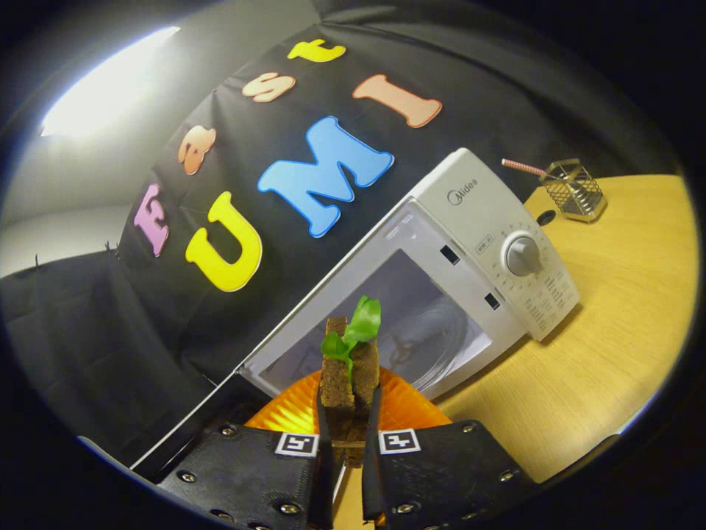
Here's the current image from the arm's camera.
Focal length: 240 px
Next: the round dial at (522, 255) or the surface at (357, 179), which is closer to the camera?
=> The round dial at (522, 255) is closer.
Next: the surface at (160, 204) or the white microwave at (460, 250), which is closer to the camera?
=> The white microwave at (460, 250) is closer.
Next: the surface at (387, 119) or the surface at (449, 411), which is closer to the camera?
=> The surface at (449, 411) is closer.
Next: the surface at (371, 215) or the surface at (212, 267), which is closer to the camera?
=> The surface at (371, 215) is closer.
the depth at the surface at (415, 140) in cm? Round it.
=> The surface at (415, 140) sits about 58 cm away.
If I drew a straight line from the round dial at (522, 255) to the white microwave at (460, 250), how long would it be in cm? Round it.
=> Roughly 6 cm in a straight line.
